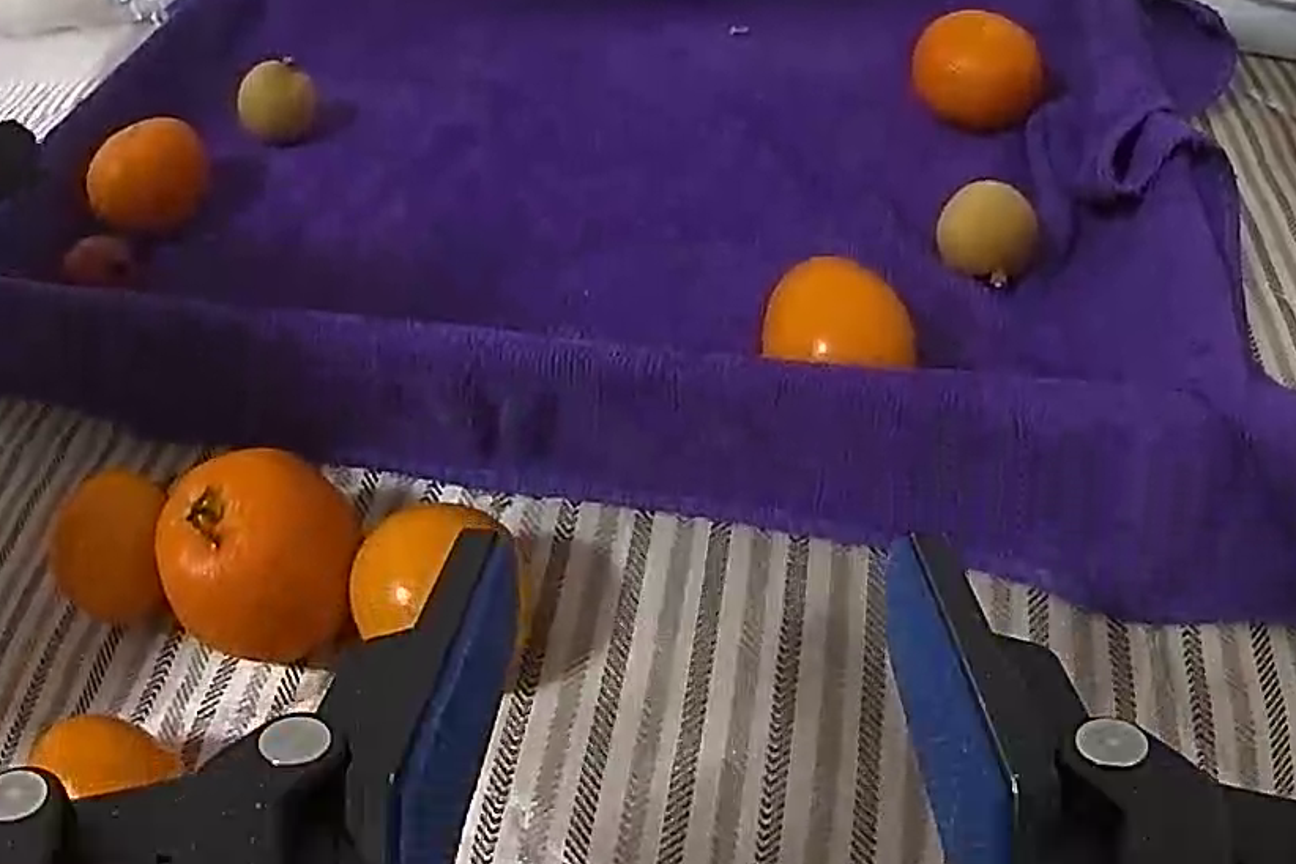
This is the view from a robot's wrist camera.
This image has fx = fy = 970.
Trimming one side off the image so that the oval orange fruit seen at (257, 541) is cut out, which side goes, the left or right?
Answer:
left
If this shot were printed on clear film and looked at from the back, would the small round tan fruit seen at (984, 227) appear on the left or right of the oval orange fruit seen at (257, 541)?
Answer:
left
